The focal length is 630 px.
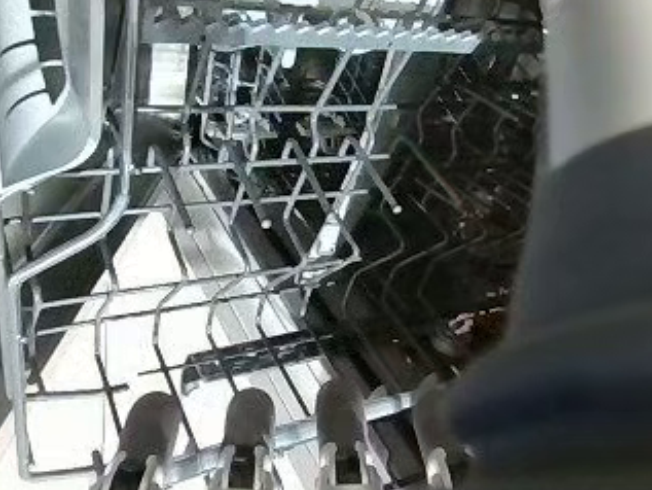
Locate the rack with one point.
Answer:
[239,225]

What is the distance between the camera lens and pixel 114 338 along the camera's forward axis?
366mm

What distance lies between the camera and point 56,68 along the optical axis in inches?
10.08

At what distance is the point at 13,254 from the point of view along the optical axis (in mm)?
288

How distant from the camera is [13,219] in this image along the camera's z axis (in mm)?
283

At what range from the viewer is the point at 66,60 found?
0.829 feet

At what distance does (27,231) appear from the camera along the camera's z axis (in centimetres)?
29.1

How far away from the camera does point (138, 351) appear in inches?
14.42
